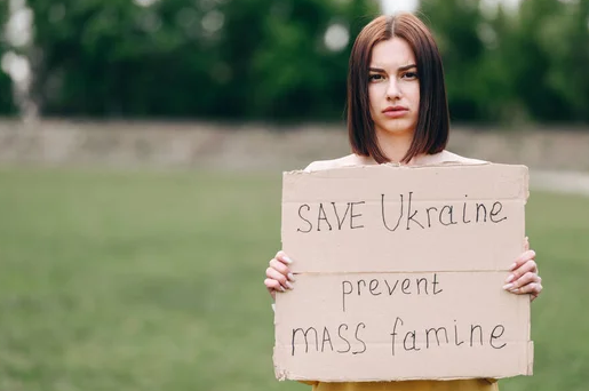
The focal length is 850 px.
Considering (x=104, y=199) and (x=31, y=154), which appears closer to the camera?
(x=104, y=199)

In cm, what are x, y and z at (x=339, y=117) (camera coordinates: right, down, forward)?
(236, -415, 4523)

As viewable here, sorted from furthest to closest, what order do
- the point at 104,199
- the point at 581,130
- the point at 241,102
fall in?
the point at 241,102 → the point at 581,130 → the point at 104,199

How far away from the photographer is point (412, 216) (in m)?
2.65

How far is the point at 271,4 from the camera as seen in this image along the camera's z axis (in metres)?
45.4

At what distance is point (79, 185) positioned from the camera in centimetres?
2614

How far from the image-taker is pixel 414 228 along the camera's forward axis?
8.66 feet

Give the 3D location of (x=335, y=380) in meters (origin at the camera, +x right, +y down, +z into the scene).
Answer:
(0.13, 0.57, 2.61)

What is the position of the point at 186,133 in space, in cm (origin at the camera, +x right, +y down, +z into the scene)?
(-539, -313, 4274)

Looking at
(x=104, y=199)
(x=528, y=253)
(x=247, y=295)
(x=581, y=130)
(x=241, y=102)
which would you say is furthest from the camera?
(x=241, y=102)

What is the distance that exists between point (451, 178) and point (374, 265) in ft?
1.18

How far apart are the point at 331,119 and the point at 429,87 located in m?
42.3

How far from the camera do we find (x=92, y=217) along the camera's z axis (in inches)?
679

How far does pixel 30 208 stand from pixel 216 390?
14.1 m

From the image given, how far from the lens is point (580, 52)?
39.5 meters

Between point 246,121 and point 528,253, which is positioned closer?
point 528,253

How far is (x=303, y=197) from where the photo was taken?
2662 millimetres

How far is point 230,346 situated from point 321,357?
4505mm

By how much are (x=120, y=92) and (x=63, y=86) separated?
2.98 metres

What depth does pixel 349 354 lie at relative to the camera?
261 centimetres

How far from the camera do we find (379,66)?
2.66 metres

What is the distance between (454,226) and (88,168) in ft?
119
